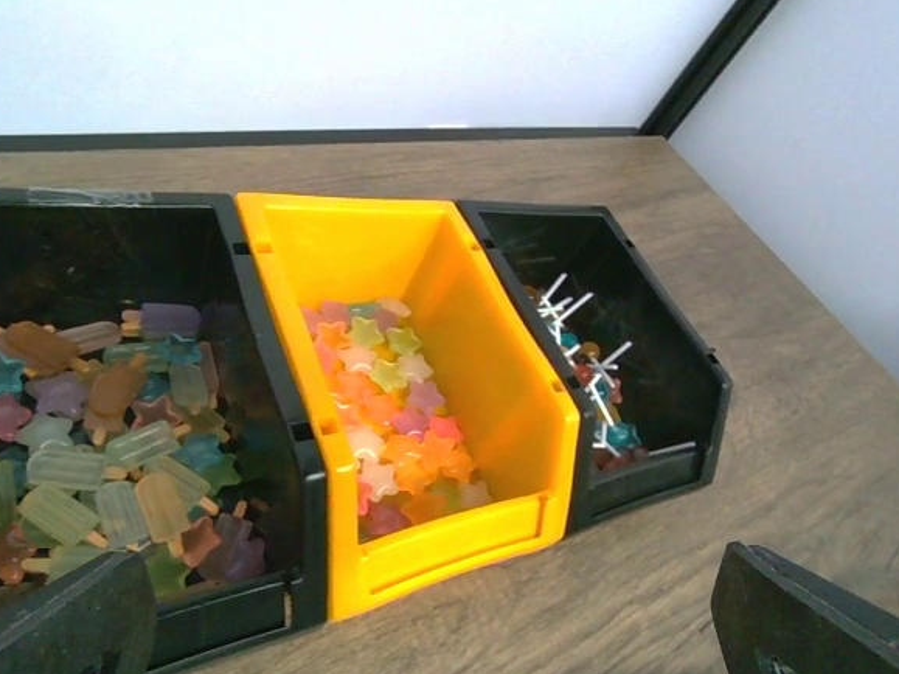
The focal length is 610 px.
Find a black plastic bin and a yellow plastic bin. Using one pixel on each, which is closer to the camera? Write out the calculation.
Black plastic bin: at (674, 381), depth ≈ 35.9 cm
Yellow plastic bin: at (350, 250), depth ≈ 31.5 cm
Depths: 31.5 < 35.9
Closer: yellow plastic bin
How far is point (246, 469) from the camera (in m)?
0.261
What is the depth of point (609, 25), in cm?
57.7
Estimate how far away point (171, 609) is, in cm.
19.1
